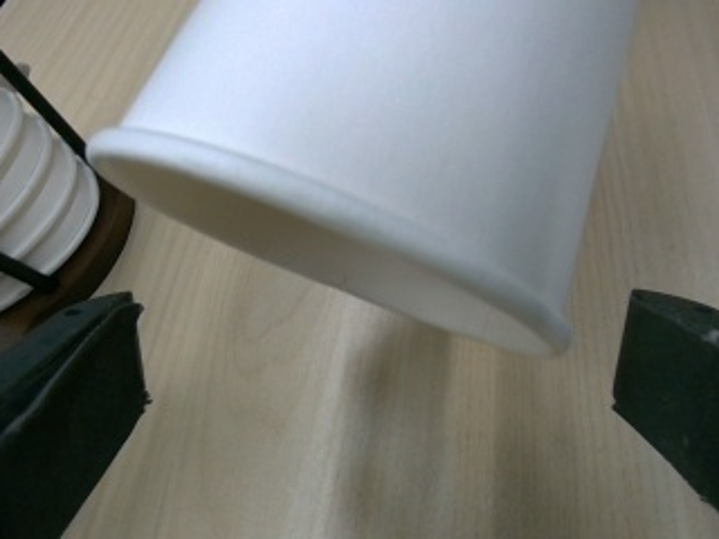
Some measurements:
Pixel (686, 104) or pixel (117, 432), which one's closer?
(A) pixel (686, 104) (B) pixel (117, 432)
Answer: (B) pixel (117, 432)
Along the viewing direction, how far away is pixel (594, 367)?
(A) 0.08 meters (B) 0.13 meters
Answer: (B) 0.13 meters
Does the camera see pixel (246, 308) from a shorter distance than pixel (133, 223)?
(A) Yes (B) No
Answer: (A) Yes
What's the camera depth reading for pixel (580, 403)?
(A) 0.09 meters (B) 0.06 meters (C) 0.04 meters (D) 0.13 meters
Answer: (D) 0.13 meters
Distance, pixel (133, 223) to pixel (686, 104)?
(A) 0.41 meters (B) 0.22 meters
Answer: (B) 0.22 meters
